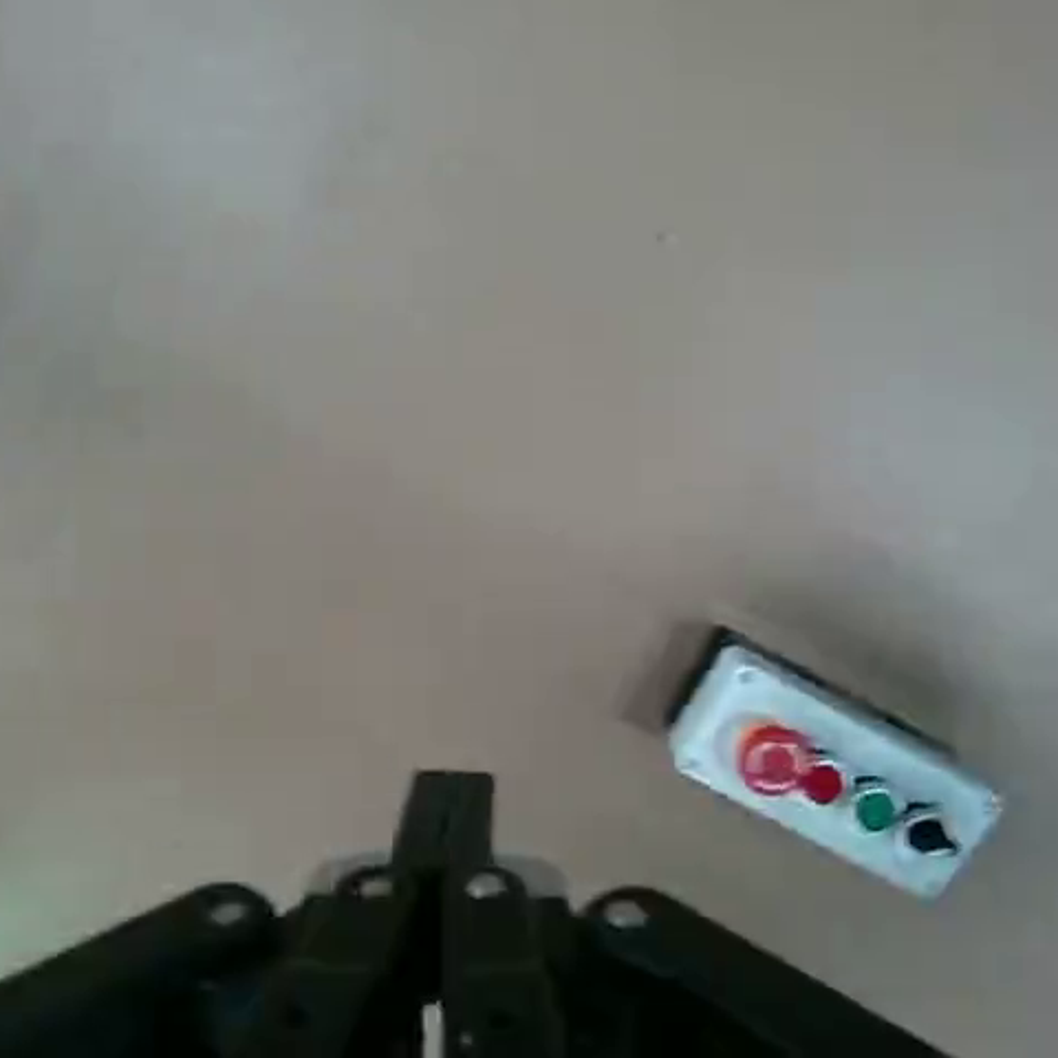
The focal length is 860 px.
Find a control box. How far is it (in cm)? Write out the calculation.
Pixel: (774, 739)
Endpoints: (686, 691), (974, 848)
Size in the image = √((974 - 686)² + (848 - 691)²) = 328 px
Actual size ≈ 17.9 cm
Depth = focal length · actual size / size in the image = 860 · 17.9 / 328 = 46.9 cm
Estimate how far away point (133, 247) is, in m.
0.482
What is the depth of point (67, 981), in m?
0.092
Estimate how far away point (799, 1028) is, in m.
0.083
